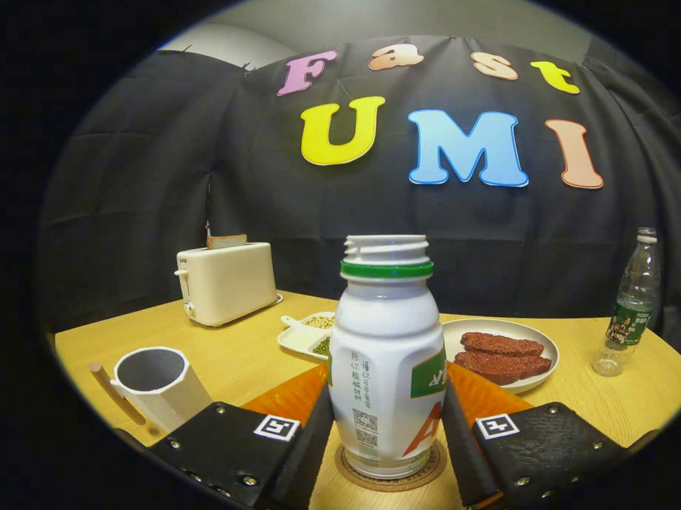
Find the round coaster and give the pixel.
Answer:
[392,476]

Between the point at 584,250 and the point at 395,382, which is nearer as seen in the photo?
the point at 395,382

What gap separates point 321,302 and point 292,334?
210 mm

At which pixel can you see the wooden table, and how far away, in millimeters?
[244, 354], 327 millimeters

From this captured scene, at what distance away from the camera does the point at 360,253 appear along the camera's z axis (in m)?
0.094

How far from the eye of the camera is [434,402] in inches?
3.36

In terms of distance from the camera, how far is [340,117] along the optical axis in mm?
708

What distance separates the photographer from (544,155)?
0.437 metres

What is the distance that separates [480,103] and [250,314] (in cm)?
91.7

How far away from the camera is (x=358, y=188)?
27.23 inches

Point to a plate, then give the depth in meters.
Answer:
(549,346), 0.217 meters

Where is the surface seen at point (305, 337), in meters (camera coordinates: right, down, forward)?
(-0.059, 0.148, 0.360)

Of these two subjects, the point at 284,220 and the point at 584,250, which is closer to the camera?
the point at 584,250

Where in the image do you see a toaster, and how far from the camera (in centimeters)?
[228,282], 46.9 centimeters

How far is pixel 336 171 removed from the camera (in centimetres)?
72.2

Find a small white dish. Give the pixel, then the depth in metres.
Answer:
(303, 334), 0.375 metres

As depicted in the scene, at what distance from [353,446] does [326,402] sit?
4.5cm

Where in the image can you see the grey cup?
[159,384]

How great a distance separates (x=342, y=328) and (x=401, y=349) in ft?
0.086

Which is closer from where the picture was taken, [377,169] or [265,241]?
[377,169]

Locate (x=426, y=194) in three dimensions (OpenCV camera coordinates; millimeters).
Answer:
(224, -190, 605)

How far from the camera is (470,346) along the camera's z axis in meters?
0.287

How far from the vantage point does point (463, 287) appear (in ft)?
1.897
